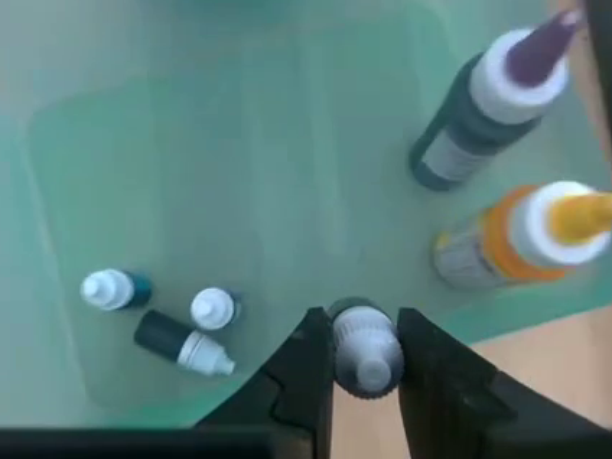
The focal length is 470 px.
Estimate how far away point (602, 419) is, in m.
0.235
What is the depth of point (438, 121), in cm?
19.1
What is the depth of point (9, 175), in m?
0.245
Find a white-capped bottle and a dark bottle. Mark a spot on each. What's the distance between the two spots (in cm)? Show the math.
White-capped bottle: pixel (363, 347), depth ≈ 9.2 cm
Dark bottle: pixel (482, 107), depth ≈ 15.7 cm
Difference in the image plane ≈ 8.4 cm
Depth difference = 15.7 - 9.2 = 6.5 cm
Total distance = √(difference in the image plane² + depth difference²) = √(8.4² + 6.5²) = 10.6 cm
